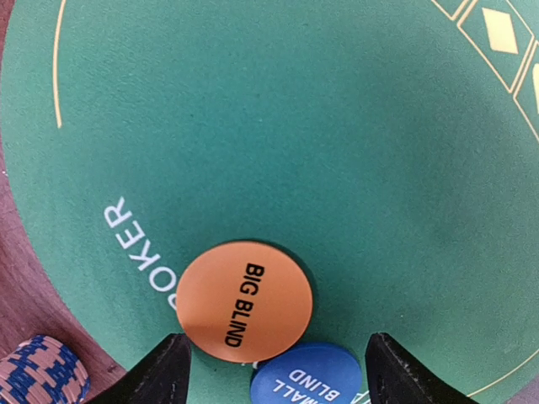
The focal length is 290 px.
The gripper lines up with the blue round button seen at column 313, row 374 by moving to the right.
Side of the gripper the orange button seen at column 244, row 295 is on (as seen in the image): left
